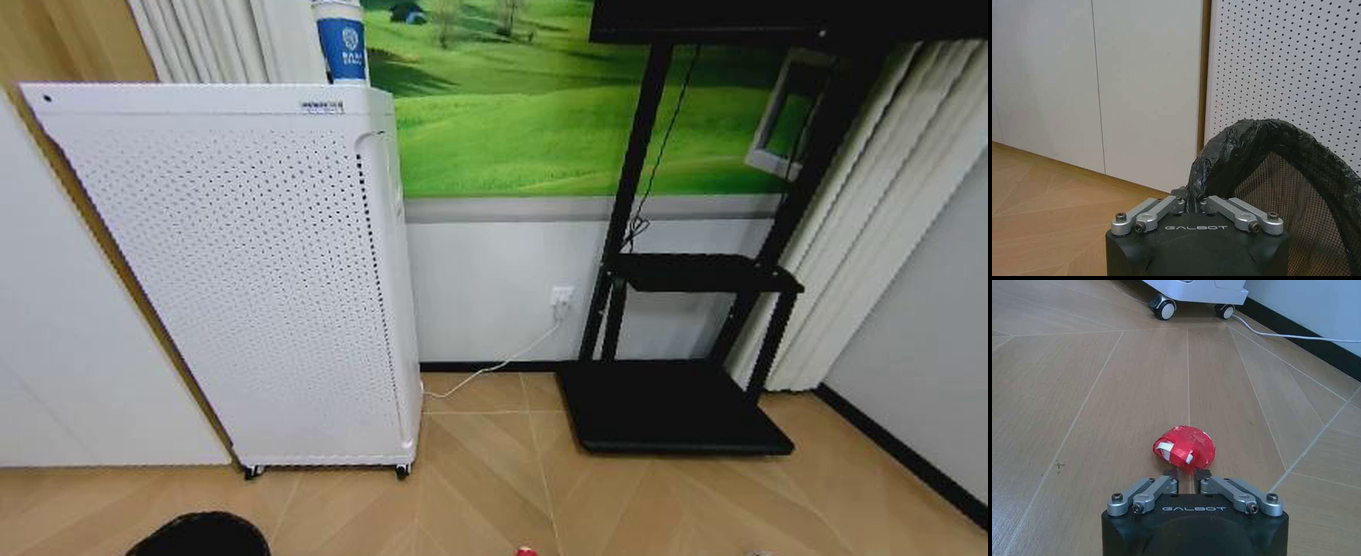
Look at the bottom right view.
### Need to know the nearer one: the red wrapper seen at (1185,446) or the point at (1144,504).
the point at (1144,504)

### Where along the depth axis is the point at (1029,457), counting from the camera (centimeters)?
21.7 cm

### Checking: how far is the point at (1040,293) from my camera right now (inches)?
19.5 in

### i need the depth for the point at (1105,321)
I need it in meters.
0.492 m

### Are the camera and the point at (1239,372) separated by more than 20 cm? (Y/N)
Y

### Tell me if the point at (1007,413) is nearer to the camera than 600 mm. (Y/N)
Y

